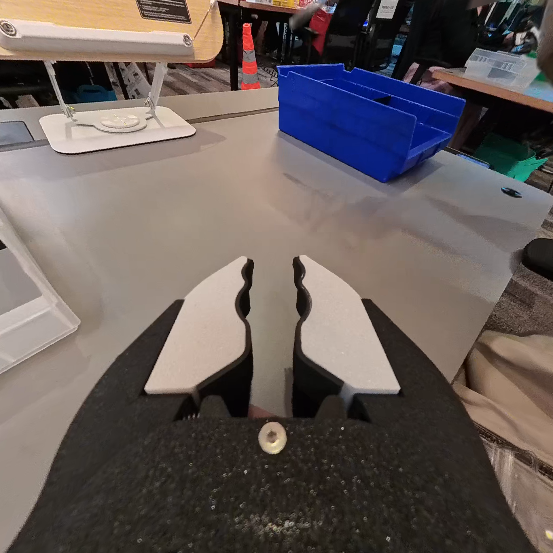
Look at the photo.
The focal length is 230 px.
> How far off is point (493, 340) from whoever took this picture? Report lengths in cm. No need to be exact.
23 cm
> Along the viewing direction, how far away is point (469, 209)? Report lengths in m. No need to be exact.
0.37 m
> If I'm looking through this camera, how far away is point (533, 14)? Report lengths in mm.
1428 mm
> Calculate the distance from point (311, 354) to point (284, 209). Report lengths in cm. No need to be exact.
27 cm
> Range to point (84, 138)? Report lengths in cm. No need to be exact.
38 cm
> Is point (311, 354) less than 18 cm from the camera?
yes
